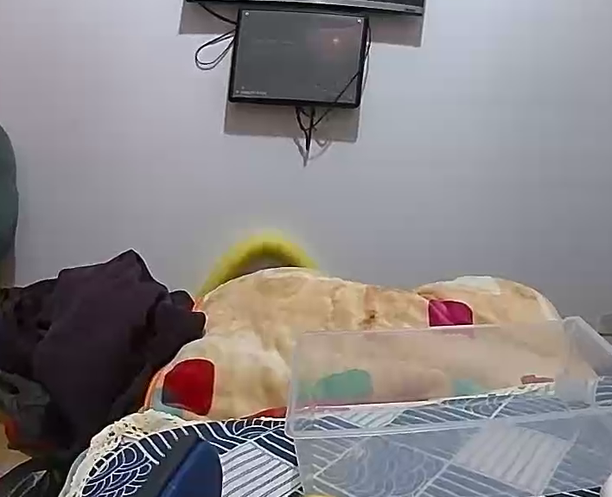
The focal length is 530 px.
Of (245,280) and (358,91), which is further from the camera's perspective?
(358,91)

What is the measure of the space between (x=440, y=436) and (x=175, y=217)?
58.48 inches

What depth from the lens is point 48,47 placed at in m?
1.546

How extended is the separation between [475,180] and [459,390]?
1336 mm

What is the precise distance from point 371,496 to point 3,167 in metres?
1.646

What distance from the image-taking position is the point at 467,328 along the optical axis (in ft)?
1.471

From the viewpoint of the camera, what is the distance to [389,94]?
1616 mm

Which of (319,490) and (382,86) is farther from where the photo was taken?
(382,86)

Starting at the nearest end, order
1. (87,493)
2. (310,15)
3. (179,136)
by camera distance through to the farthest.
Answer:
(87,493), (310,15), (179,136)

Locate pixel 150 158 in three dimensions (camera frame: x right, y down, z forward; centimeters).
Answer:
(-50.4, -28.5, 163.7)

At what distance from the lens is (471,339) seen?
0.450 metres

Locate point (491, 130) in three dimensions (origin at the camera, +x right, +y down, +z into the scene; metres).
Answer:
(0.593, -0.396, 1.643)

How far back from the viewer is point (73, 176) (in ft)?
5.373

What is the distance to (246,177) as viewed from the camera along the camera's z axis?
65.40 inches

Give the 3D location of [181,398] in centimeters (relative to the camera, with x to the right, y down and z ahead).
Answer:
(-18.4, 20.7, 72.6)

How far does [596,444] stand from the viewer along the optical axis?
29.7cm

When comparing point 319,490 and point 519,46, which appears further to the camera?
point 519,46

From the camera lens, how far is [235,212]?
168.2cm

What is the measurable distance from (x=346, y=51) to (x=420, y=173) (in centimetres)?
46.0

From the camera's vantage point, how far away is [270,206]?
5.516ft

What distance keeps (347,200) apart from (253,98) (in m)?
0.438

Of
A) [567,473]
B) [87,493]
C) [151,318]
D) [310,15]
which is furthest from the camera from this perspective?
[310,15]

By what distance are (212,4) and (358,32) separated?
47.5 centimetres
